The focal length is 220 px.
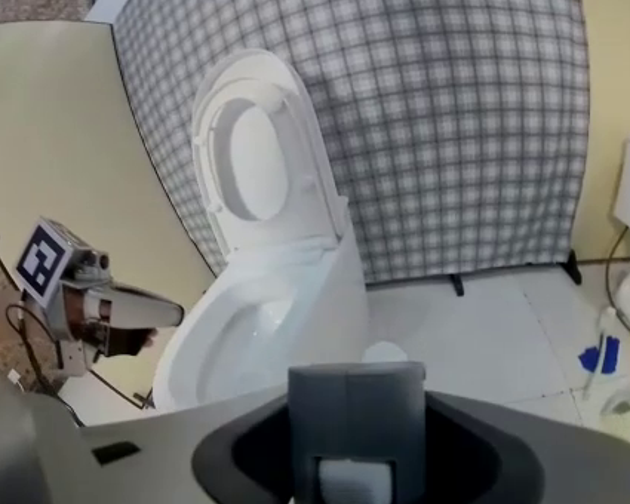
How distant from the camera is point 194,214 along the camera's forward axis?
1184mm

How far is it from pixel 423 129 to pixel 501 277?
0.70 m

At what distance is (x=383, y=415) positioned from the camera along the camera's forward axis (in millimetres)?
60

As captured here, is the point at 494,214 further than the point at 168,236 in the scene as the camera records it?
No

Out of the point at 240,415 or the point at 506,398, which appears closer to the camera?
the point at 240,415

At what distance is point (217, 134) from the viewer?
571 millimetres

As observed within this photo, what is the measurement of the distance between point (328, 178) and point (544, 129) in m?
0.71

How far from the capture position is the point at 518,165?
1.728 ft

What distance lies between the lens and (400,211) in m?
0.76

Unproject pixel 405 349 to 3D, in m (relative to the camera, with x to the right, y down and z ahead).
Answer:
(0.310, 0.342, 0.692)

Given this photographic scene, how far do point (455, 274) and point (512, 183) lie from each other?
0.44m

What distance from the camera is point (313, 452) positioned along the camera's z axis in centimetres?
6.2

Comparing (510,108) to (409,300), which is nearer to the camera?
(510,108)

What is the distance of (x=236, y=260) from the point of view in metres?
0.68

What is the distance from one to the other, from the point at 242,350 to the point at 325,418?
2.053 ft

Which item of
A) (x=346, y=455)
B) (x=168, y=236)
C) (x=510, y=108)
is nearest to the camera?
(x=346, y=455)

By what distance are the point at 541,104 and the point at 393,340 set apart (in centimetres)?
95.0

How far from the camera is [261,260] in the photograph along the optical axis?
2.073 ft

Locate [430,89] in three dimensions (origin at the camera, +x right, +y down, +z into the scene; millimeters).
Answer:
(308, -486, 524)

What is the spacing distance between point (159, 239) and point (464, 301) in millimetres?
1532

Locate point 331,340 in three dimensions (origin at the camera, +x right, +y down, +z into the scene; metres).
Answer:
(0.032, 0.197, 0.477)

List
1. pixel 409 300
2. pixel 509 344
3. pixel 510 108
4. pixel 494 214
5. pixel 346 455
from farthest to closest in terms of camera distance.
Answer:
pixel 409 300 → pixel 494 214 → pixel 509 344 → pixel 510 108 → pixel 346 455

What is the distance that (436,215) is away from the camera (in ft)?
2.38
